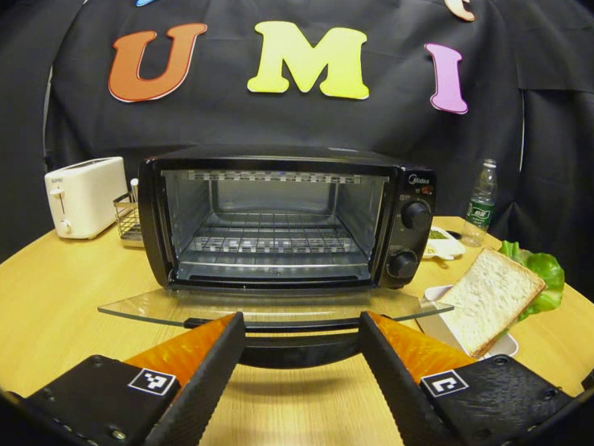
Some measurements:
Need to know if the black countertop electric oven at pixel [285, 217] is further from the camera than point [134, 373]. Yes.
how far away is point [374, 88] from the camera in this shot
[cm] 61.6 centimeters.
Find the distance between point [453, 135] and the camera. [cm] 67.7 centimeters.
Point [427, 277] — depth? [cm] 36.2 centimeters.
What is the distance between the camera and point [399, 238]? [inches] 10.8 inches.
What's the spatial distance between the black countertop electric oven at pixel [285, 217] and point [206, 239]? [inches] 6.6 inches.
